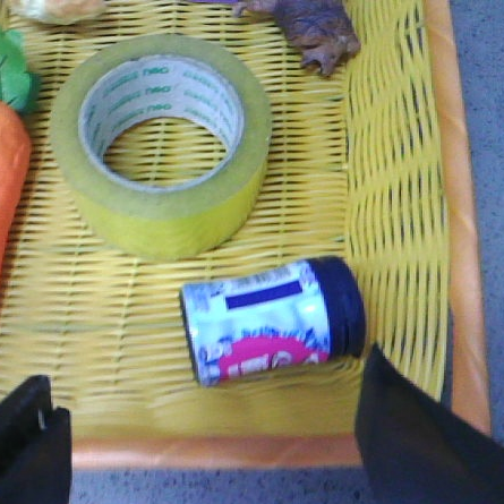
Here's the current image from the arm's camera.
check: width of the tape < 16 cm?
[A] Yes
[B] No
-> [A]
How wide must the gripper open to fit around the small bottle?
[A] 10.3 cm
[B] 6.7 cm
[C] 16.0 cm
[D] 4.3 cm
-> [D]
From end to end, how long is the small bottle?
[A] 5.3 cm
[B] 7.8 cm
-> [B]
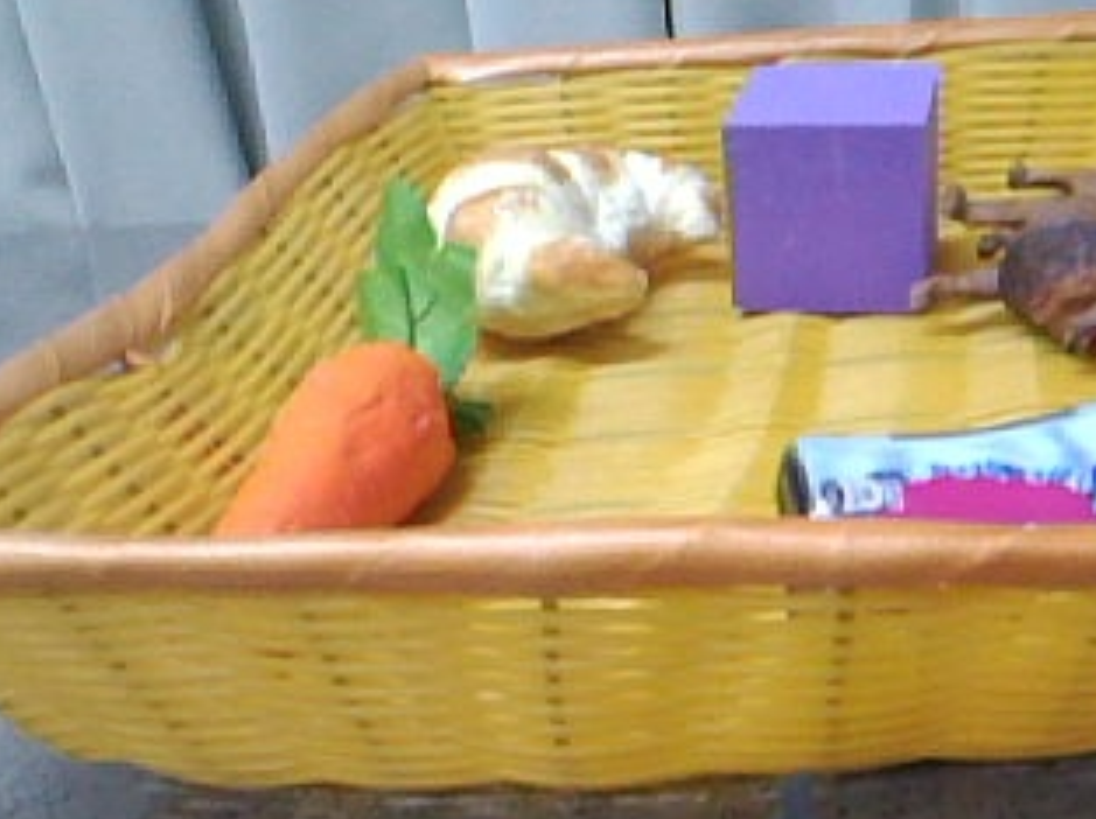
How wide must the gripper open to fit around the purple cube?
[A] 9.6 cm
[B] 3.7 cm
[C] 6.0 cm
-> [C]
